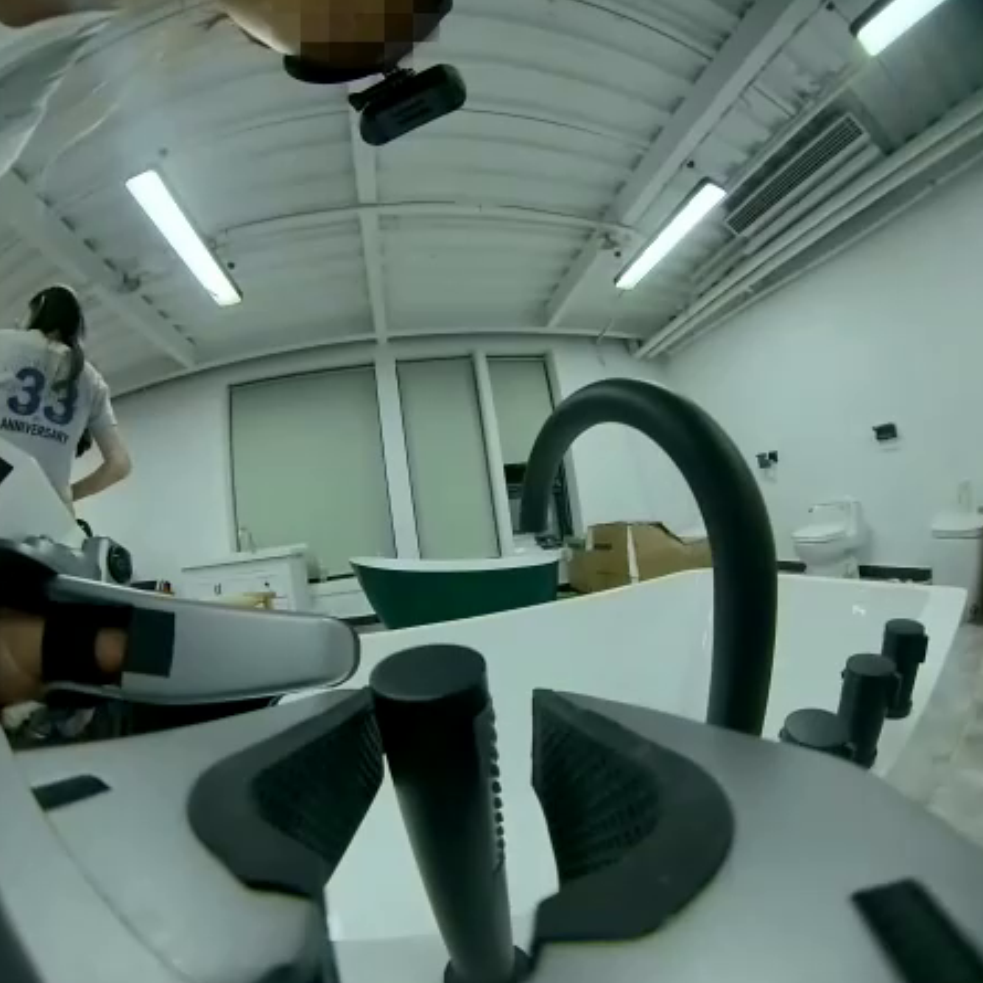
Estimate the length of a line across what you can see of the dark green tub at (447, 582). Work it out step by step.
Real size: about 109.3 cm
Edges: (365, 593), (557, 581)
Apparent size = sqrt((557 - 365)^2 + (593 - 581)^2) = 192 px
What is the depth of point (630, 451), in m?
3.343
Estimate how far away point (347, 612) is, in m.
2.959
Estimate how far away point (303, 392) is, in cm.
311.7
